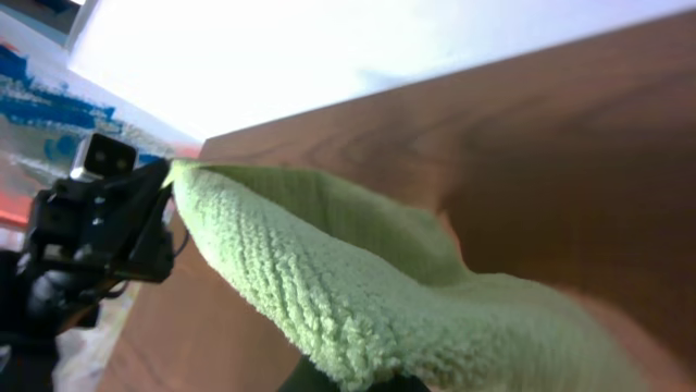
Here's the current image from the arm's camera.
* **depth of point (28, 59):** 94.4 cm
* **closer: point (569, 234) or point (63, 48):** point (569, 234)
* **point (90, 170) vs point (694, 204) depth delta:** 5.0 cm
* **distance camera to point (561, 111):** 34.3 cm
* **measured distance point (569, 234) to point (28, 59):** 129.0 cm
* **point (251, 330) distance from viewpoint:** 52.5 cm
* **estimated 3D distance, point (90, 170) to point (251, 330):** 32.7 cm
